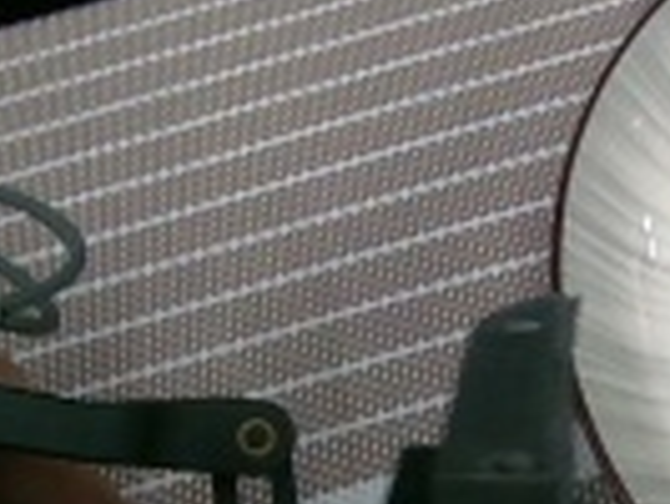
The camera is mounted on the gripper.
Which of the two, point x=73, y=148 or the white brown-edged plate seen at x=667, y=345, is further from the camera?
Point x=73, y=148.
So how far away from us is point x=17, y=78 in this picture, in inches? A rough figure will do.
Roughly 12 inches.
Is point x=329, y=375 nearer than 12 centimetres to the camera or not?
No.
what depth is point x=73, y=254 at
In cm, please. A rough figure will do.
Roughly 19 centimetres.
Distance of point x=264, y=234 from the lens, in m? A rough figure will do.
Roughly 0.24 metres.
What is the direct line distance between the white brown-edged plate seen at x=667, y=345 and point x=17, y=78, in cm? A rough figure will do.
Roughly 19 centimetres.
